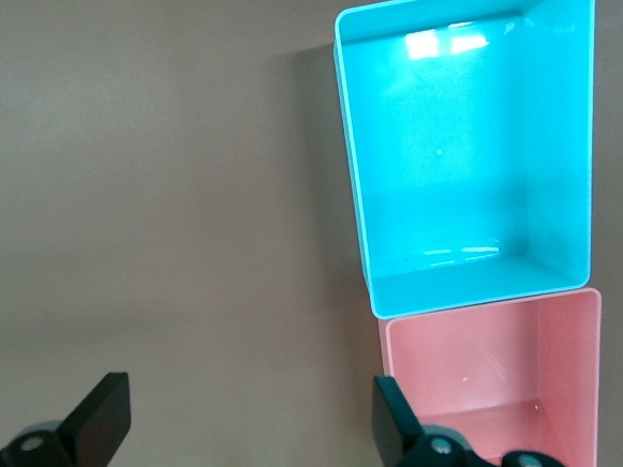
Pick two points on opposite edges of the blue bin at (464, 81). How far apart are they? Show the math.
True size ≈ 24.8 cm
Edges: (349, 161), (591, 128)
Apparent size = sqrt((591 - 349)^2 + (161 - 128)^2) = 244 px
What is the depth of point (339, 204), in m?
0.537
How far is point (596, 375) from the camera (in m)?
0.489
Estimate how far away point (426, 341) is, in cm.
58.2
